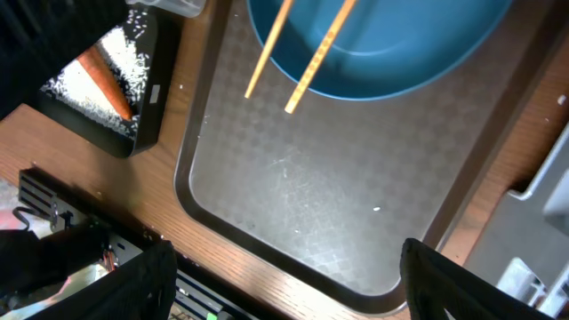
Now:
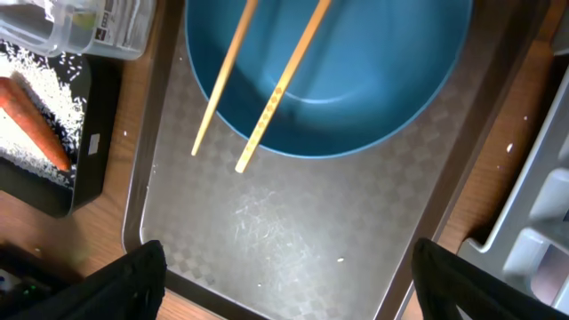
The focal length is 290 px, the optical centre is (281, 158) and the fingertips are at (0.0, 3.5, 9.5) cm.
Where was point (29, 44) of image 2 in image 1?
out of view
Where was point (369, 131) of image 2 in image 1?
[413, 76]
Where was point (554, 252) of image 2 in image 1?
out of view
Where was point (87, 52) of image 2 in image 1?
[156, 4]
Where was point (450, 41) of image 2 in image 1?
out of view
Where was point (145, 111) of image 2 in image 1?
[201, 64]
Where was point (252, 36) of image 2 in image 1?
out of view
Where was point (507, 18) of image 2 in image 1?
out of view
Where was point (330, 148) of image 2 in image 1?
[373, 91]
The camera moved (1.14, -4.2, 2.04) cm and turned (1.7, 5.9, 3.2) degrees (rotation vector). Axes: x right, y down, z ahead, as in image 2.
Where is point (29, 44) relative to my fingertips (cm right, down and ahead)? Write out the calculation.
Same point in image 1: out of view, so can't triangulate
Depth by eye ~ 21.6 cm
Right of the camera ~ -19.0 cm
Down from the camera ~ -8.7 cm
Offset = (right, down, depth) - fingertips = (-19.0, -8.7, 21.6) - (0.0, 3.5, 9.5) = (-19.0, -12.2, 12.1) cm
Between the fingers? no
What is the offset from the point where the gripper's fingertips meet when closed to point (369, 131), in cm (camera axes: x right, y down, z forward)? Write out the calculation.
Same point in image 1: (413, 76)
Lens distortion: small
With the camera's turn undone = (413, 76) rotated by (-1.7, -5.9, -3.2) degrees = (373, 82)
Parallax in y = 82 - 131 = -49 px
Pixels from centre = 82 - 158 = -76 px
Depth = (focal length * move down - pixels from centre * move ahead) / parallax = (290 * (-4.2) - (-76) * 2.04) / (-49) = (-1218 - (-155.04)) / (-49) = -1062.96 / (-49) = 21.7 cm
Right of the camera = (x - centre x) * depth / focal length = (369 - 281) * 21.7 / 290 = 6.6 cm
Down from the camera = (y - centre y) * depth / focal length = (131 - 158) * 21.7 / 290 = -2.0 cm
Offset = (right, down, depth) - fingertips = (6.6, -2.0, 21.7) - (0.0, 3.5, 9.5) = (6.6, -5.5, 12.2) cm
Between the fingers? no
